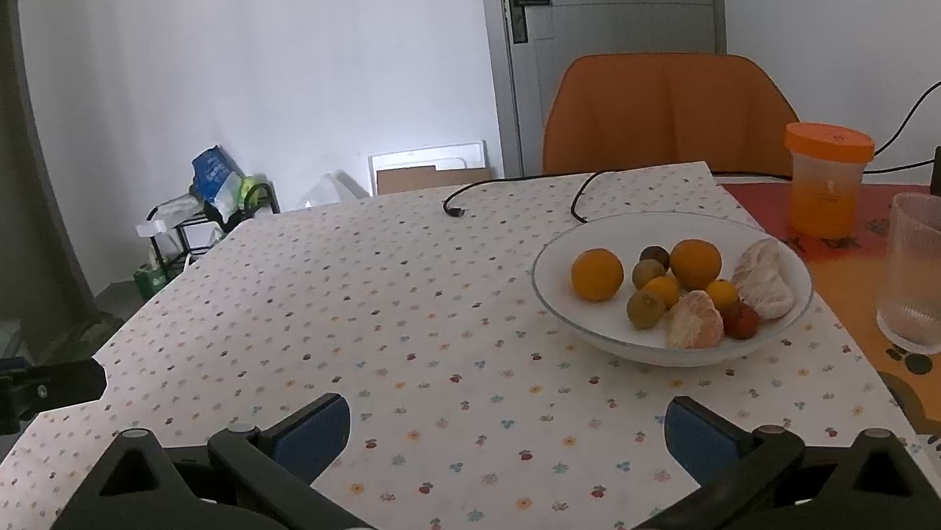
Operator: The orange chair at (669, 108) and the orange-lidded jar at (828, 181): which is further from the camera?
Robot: the orange chair
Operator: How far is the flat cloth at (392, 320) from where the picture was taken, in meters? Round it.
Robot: 0.40 meters
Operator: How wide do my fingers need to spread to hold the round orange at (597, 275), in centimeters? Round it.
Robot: 4 centimeters
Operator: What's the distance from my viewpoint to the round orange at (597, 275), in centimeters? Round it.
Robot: 36 centimeters
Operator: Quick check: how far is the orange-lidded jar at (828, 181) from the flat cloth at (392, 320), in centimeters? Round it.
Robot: 44 centimeters
